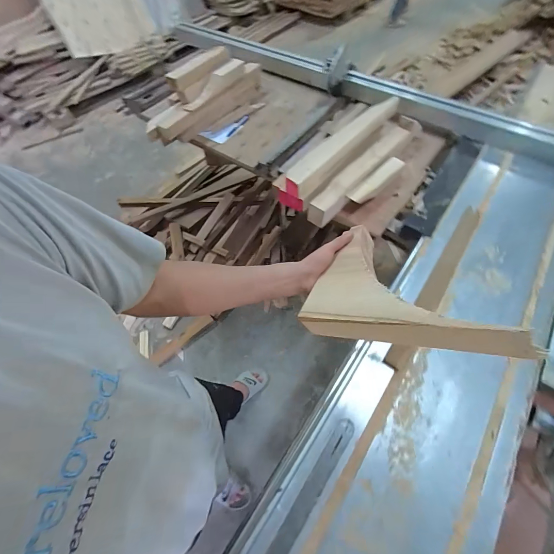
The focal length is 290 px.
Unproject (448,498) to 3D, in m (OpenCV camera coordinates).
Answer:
(0.273, 0.353, 0.461)

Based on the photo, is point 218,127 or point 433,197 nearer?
point 433,197

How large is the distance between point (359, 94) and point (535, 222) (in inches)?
29.71

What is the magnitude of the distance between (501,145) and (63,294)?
1270mm

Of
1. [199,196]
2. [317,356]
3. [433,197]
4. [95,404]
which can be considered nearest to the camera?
[95,404]

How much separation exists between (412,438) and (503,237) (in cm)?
58.2

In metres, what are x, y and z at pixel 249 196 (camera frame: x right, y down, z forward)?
(-0.169, -0.499, 1.804)

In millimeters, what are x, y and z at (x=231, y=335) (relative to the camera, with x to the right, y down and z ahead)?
(-233, 300, 1498)

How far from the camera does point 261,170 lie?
958 mm

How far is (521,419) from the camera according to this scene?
52.2cm

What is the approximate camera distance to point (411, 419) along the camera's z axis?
1.740 feet

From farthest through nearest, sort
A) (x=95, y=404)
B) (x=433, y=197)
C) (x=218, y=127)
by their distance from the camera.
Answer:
(x=218, y=127)
(x=433, y=197)
(x=95, y=404)

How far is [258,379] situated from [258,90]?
1.268 meters

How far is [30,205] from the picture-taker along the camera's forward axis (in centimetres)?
21.3

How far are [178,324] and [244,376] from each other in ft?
1.503

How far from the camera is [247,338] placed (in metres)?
1.488

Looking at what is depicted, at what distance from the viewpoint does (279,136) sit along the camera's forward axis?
1126mm

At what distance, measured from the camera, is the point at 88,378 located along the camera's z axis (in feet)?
0.713

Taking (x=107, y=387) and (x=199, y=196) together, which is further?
(x=199, y=196)

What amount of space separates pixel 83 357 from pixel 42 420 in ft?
0.148

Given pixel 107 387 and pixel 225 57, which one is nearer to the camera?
pixel 107 387

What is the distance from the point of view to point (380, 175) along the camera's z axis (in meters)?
0.858

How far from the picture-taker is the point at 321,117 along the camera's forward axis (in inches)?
43.69
